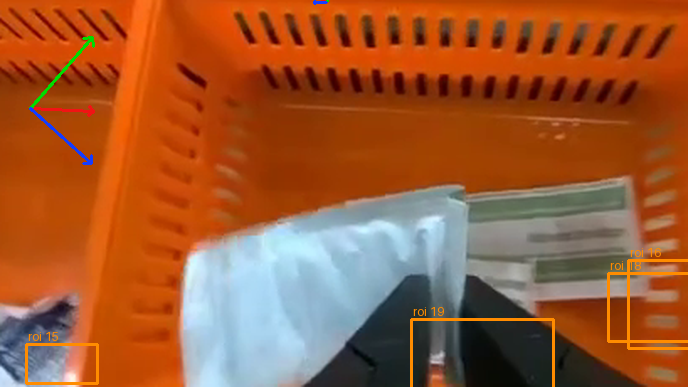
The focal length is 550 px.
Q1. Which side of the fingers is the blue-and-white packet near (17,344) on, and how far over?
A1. Seen from the wrist camera, the blue-and-white packet near (17,344) is offset from the fingertips by 13.4 cm to the left.

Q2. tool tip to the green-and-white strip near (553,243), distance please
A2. The straight-line distance between the gripper tips and the green-and-white strip near (553,243) is 6.3 cm.

